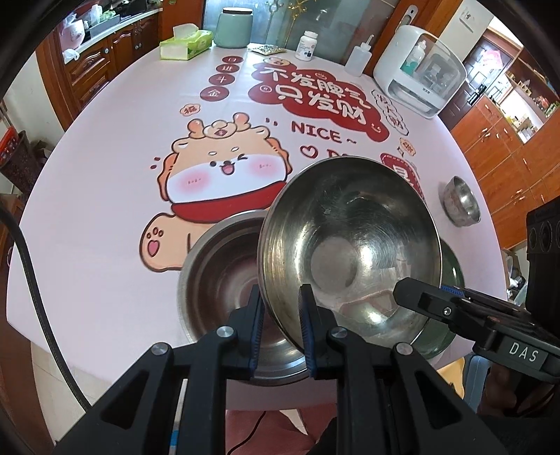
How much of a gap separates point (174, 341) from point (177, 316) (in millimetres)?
26

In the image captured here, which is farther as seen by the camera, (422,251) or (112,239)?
(112,239)

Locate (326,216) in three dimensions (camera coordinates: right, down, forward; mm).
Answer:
(33, -15, 148)

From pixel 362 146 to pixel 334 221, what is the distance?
28.5cm

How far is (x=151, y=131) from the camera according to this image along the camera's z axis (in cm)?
26.5

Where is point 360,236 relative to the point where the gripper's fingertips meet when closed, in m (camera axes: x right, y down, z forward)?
(0.062, -0.036, 0.024)

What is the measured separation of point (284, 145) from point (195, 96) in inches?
8.04

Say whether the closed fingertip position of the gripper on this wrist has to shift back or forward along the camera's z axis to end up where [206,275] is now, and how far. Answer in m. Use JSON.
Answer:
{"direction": "forward", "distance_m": 0.049}

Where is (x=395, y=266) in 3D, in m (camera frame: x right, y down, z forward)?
(0.086, 0.021, 0.141)

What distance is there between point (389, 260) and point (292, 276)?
0.074 metres

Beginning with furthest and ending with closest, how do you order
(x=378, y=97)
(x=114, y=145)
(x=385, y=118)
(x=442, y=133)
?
(x=442, y=133) > (x=378, y=97) > (x=385, y=118) > (x=114, y=145)

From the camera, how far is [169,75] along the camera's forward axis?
1.104 ft

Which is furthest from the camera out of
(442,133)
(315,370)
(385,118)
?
(442,133)

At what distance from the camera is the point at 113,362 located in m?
0.148

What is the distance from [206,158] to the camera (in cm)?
26.6

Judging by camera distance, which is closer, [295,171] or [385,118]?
[295,171]

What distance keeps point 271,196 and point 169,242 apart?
0.135m

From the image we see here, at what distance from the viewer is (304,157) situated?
0.306 m

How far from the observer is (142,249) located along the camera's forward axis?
8.00 inches

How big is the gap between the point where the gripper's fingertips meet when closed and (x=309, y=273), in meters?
0.031

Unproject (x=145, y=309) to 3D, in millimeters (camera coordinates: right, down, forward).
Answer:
(-137, 74, 182)

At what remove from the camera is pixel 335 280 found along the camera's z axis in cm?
15.5

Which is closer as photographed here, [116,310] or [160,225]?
[116,310]

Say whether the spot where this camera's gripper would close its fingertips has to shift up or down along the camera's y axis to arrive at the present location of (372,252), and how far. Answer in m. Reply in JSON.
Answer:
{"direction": "up", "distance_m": 0.023}

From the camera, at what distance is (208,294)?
0.593 ft

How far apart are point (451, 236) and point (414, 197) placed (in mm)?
339

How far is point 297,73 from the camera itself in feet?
1.419
